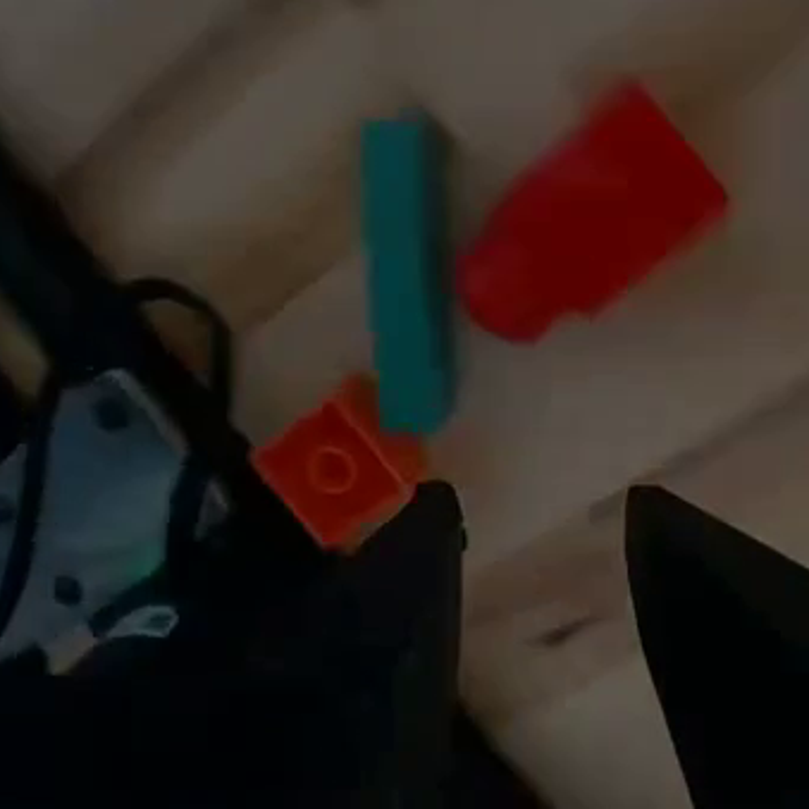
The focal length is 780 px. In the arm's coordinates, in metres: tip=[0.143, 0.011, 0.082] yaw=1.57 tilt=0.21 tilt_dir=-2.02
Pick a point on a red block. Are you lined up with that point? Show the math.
Red block: pixel (593, 208)
Spot straight below the gripper: (590, 369)
Offset right in the image ≈ 0.001 m
Offset up in the image ≈ 0.041 m
Image right, in the arm's axes = (cos(yaw), sin(yaw)) = (cos(1.57), sin(1.57)) = (0.001, 1.000)
Image up, in the arm's axes = (-sin(yaw), cos(yaw)) = (-1.000, 0.001)
Move = offset right × image right + offset up × image up = 0.001 × (0.001, 1.000) + 0.041 × (-1.000, 0.001) = (-0.041, 0.001) m
Goal = tip + move = (0.143, 0.011) + (-0.041, 0.001) = (0.102, 0.012) m
Length of the move = √((-0.041)² + 0.001²) = 0.041 m
Lined up (within 0.02 m)? 0.041 ≥ 0.02, so no
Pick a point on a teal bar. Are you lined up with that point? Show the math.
Teal bar: pixel (406, 273)
Spot straight below the gripper: (590, 369)
Offset right in the image ≈ -0.041 m
Offset up in the image ≈ 0.026 m
Image right, in the arm's axes = (cos(yaw), sin(yaw)) = (cos(1.57), sin(1.57)) = (0.001, 1.000)
Image up, in the arm's axes = (-sin(yaw), cos(yaw)) = (-1.000, 0.001)
Move = offset right × image right + offset up × image up = -0.041 × (0.001, 1.000) + 0.026 × (-1.000, 0.001) = (-0.026, -0.041) m
Goal = tip + move = (0.143, 0.011) + (-0.026, -0.041) = (0.117, -0.030) m
Length of the move = √((-0.026)² + (-0.041)²) = 0.049 m
Lined up (within 0.02 m)? 0.049 ≥ 0.02, so no
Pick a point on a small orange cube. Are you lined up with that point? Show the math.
Small orange cube: pixel (330, 468)
Spot straight below the gripper: (590, 369)
Offset right in the image ≈ -0.065 m
Offset up in the image ≈ -0.025 m
Image right, in the arm's axes = (cos(yaw), sin(yaw)) = (cos(1.57), sin(1.57)) = (0.001, 1.000)
Image up, in the arm's axes = (-sin(yaw), cos(yaw)) = (-1.000, 0.001)
Move = offset right × image right + offset up × image up = -0.065 × (0.001, 1.000) + (-0.025) × (-1.000, 0.001) = (0.025, -0.065) m
Goal = tip + move = (0.143, 0.011) + (0.025, -0.065) = (0.168, -0.054) m
Length of the move = √(0.025² + (-0.065)²) = 0.070 m
Lined up (within 0.02 m)? 0.070 ≥ 0.02, so no
